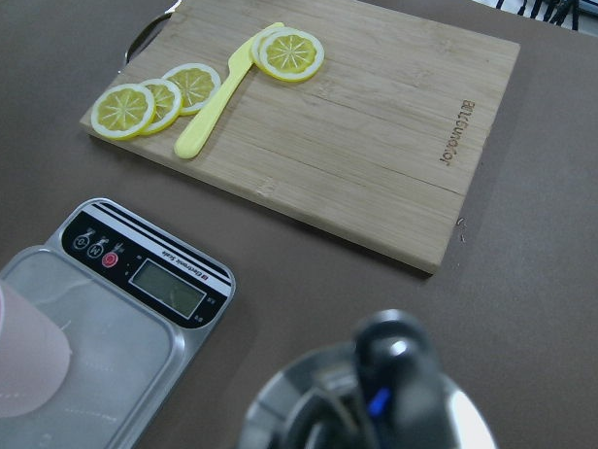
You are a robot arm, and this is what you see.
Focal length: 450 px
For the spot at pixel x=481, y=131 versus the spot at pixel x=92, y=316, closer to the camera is the spot at pixel x=92, y=316.
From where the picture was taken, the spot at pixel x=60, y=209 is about 37.6 centimeters away.
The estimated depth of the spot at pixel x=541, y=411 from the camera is 28.6 centimeters.
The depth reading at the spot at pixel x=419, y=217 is 33.3 centimeters.
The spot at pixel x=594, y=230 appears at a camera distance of 33.8 centimeters.
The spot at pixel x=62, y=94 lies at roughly 43.3 centimeters from the camera.
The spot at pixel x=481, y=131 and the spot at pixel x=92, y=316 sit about 32.2 centimeters from each other.
